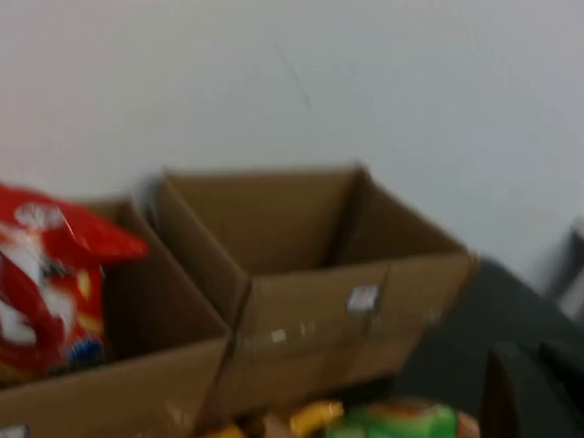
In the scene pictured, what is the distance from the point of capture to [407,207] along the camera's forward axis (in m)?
0.728

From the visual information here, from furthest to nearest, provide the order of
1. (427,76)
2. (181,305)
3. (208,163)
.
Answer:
(427,76), (208,163), (181,305)

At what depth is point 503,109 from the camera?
87.9 cm

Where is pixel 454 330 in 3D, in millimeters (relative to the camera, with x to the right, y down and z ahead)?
(214, 147, 817)

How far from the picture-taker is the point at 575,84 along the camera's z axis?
94.4cm

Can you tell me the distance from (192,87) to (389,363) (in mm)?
370

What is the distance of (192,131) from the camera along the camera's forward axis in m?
0.619

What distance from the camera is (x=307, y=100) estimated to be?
678 mm

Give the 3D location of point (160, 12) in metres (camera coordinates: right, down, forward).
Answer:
(-0.111, -0.175, 0.533)

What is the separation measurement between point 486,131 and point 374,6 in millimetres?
315

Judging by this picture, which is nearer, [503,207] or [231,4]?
[231,4]

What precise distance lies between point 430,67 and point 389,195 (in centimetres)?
16.2

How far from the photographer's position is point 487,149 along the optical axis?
0.914 metres

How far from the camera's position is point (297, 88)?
66.2cm

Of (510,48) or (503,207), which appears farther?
(503,207)

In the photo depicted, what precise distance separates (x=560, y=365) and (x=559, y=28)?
2.813 ft

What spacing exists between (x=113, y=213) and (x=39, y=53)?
171mm

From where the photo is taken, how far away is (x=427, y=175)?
87.0 centimetres

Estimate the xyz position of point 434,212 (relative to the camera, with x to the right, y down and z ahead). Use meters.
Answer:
(0.213, -0.010, 0.930)

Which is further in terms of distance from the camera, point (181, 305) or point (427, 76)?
point (427, 76)

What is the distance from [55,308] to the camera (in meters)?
0.485

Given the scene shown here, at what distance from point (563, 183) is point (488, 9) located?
0.464 meters

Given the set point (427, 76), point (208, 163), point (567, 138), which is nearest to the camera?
point (208, 163)
